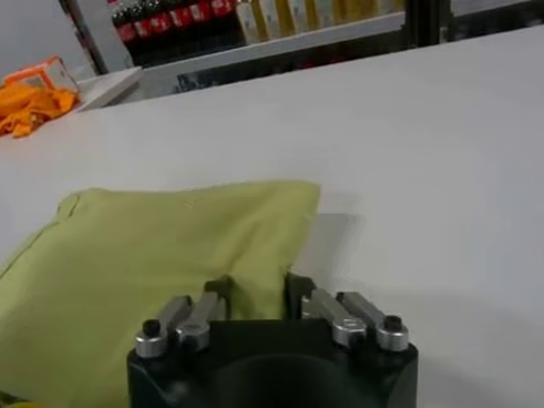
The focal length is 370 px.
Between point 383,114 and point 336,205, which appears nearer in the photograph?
point 336,205

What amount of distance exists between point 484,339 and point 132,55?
1.31m

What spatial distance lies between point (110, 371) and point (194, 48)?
112.1cm

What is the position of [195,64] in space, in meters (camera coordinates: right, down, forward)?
(-0.243, -0.438, 1.150)

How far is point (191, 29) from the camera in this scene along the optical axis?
43.69 inches

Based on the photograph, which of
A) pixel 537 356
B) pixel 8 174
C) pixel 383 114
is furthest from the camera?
pixel 8 174

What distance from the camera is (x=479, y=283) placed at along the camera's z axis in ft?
0.69

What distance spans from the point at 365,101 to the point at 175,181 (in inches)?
9.41

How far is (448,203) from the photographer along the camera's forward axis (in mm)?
272

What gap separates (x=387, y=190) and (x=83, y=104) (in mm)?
725

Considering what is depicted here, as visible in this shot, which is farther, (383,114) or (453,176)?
(383,114)

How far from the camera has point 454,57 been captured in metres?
0.48

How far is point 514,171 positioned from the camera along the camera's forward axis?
286mm

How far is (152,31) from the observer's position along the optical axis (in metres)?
1.15

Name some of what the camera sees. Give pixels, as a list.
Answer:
- shirt (137, 267)

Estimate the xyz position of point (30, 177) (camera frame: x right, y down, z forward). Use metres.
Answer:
(-0.323, -0.035, 0.471)

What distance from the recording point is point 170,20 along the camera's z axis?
110.8cm

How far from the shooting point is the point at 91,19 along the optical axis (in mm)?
1175
